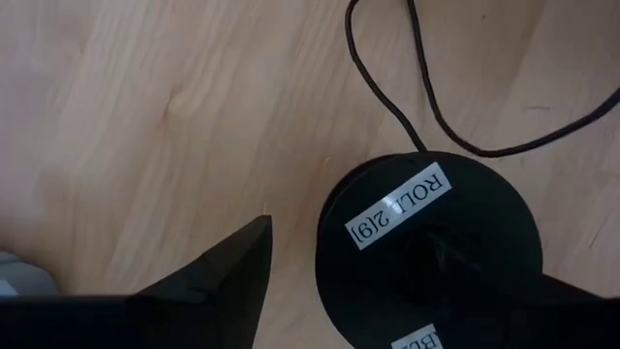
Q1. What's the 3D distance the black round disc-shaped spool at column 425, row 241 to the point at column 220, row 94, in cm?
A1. 9.8

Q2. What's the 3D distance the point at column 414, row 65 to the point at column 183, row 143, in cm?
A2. 10.1

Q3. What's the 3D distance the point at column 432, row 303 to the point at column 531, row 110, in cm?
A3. 9.1

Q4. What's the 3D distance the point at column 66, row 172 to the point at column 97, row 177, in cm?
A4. 1.4

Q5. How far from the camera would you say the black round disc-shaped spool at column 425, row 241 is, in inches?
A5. 3.6

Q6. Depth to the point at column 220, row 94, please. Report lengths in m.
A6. 0.132

